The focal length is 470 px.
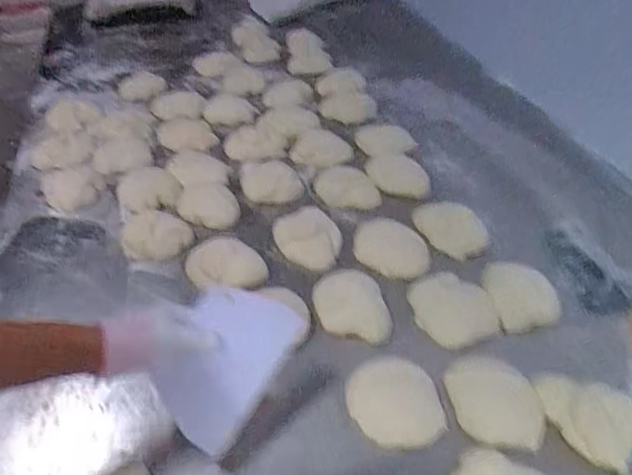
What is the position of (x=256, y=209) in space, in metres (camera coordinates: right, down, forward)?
(-0.116, -0.055, 0.907)

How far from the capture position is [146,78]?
1.409 meters

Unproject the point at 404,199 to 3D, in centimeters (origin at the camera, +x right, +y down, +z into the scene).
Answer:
(17.2, -7.3, 91.5)

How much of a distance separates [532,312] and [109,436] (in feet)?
2.002

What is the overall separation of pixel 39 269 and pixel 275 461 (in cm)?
56.4

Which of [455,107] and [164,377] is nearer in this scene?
[164,377]

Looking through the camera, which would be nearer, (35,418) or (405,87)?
(35,418)

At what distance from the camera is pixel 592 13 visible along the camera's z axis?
85.6 cm

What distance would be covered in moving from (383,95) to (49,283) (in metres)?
0.797

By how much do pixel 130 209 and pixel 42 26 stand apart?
6.187 feet

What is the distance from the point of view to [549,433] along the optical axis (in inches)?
23.25

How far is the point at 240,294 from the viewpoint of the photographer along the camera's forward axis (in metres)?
0.603

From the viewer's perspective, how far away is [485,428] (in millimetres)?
583

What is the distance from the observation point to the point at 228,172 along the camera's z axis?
3.306 feet

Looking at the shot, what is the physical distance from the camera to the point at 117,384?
0.640m

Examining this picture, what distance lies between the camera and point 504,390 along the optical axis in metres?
0.582

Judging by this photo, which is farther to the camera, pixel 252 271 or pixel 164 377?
pixel 252 271

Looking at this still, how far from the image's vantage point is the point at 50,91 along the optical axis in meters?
1.454

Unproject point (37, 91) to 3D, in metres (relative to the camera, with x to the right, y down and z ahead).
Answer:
(-0.886, -0.467, 1.481)

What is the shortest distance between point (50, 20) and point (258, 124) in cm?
168.9

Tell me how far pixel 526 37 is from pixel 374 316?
699 mm

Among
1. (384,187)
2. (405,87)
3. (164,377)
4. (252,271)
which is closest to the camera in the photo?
(164,377)

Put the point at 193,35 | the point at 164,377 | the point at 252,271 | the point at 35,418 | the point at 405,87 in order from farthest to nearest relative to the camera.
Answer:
the point at 193,35 > the point at 405,87 > the point at 252,271 > the point at 35,418 > the point at 164,377
